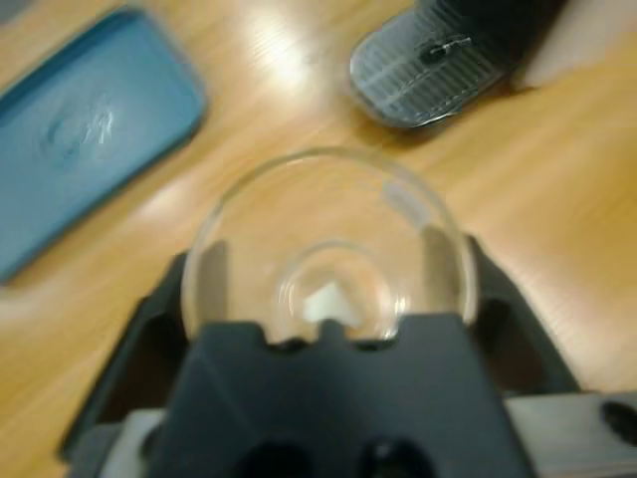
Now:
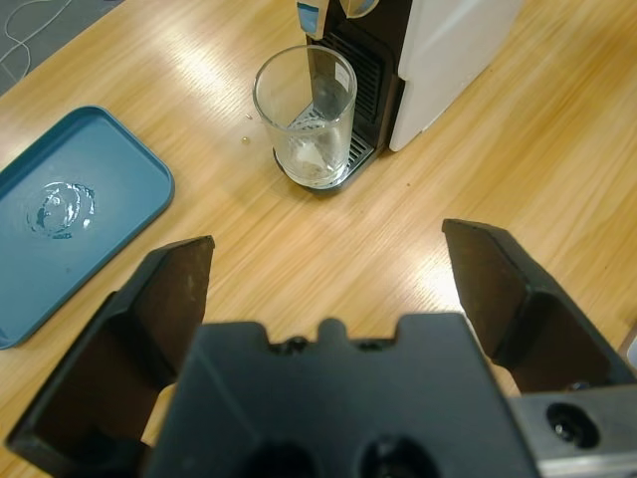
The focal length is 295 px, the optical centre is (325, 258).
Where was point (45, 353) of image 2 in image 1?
[25, 299]
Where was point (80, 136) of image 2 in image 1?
[114, 43]
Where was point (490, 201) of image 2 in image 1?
out of view
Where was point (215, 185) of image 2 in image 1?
[265, 110]
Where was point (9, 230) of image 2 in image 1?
[19, 146]
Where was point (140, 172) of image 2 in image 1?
[174, 87]
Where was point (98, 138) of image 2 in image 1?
[133, 46]
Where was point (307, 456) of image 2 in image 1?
on the gripper
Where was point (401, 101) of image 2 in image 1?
out of view
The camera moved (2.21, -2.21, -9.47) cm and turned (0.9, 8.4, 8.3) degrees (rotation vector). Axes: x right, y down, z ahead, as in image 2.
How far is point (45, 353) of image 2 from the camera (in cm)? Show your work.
Same point in image 1: (25, 299)
Lens distortion: too large to triangulate
Depth: about 27.1 cm
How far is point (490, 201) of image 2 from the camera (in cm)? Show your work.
Same point in image 1: out of view, so can't triangulate
Depth: about 29.5 cm
